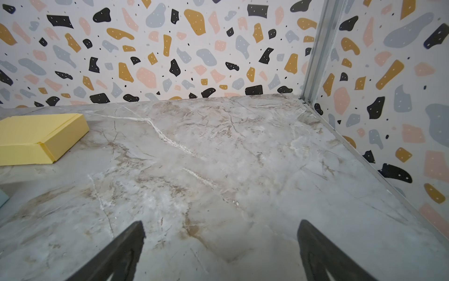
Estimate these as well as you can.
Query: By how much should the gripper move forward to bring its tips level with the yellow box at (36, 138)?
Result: Along the tool axis, the yellow box sits beyond the tool tip by 188 millimeters.
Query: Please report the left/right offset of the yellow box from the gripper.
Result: Laterally, the yellow box lies away from the gripper tips by 318 millimeters to the left.
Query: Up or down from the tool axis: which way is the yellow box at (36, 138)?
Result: In the end effector's frame, pointing straight at the yellow box at (36, 138) requires the gripper to move down.
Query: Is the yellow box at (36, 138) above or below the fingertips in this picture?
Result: The yellow box at (36, 138) appears above the fingertips in the picture.
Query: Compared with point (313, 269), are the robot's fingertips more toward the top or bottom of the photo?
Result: The robot's fingertips are nearer the top of the photo than point (313, 269).
